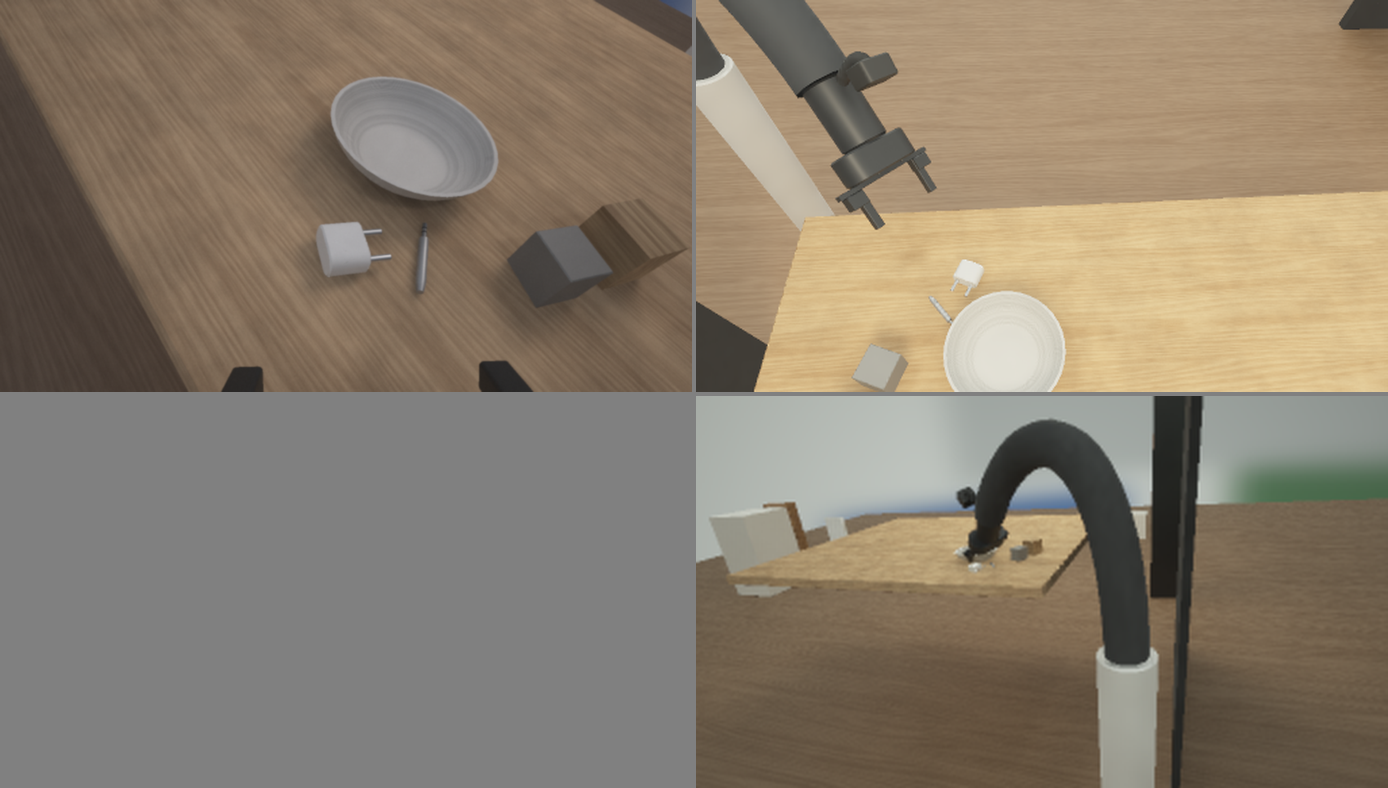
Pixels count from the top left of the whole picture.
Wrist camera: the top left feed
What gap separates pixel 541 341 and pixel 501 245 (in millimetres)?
70

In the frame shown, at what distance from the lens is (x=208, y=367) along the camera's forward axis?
0.191m

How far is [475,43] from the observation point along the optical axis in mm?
499

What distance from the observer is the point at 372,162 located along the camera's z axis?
12.03 inches

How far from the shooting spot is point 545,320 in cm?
25.5

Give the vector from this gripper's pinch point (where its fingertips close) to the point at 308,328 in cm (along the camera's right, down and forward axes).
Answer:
(-2.9, 0.9, 7.9)

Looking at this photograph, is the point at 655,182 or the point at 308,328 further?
the point at 655,182

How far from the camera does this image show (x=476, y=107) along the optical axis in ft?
1.318

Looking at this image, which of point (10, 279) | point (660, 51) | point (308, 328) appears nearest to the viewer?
point (308, 328)

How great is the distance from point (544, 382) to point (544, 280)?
0.194 ft

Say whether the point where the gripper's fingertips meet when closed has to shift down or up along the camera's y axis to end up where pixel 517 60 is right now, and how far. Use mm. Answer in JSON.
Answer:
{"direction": "up", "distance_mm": 231}

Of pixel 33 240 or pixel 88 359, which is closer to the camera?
pixel 88 359

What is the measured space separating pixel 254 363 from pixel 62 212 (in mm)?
929

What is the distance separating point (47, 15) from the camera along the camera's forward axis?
0.332m

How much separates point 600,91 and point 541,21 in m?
0.176

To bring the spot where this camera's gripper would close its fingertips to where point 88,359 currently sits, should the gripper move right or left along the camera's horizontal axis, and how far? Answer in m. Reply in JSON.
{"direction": "left", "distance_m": 0.484}

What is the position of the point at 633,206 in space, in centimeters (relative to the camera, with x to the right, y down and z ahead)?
(20.5, 0.7, 28.3)

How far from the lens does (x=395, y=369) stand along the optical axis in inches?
8.33

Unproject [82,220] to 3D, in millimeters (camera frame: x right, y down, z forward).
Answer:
(-597, 56, 903)

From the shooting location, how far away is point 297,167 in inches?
11.37

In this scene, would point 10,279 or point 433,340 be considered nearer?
point 433,340

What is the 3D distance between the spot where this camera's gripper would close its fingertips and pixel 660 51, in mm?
779

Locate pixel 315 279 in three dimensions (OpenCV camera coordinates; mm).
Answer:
(-18, 49, 235)

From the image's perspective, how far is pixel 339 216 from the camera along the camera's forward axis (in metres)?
0.269

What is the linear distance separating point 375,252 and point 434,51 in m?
0.296

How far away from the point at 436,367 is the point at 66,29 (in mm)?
378

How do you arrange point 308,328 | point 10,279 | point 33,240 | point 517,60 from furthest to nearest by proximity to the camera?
1. point 33,240
2. point 10,279
3. point 517,60
4. point 308,328
